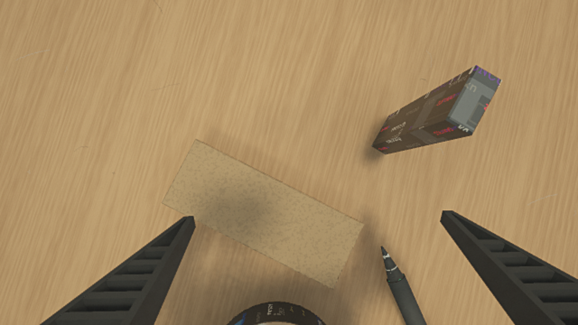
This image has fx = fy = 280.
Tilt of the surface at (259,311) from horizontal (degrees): 90
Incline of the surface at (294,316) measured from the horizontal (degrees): 90
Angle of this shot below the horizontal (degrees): 86
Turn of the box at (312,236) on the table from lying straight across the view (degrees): 27
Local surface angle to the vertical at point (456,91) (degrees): 1
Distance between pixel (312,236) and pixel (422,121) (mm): 90
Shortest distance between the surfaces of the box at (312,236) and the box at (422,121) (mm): 49
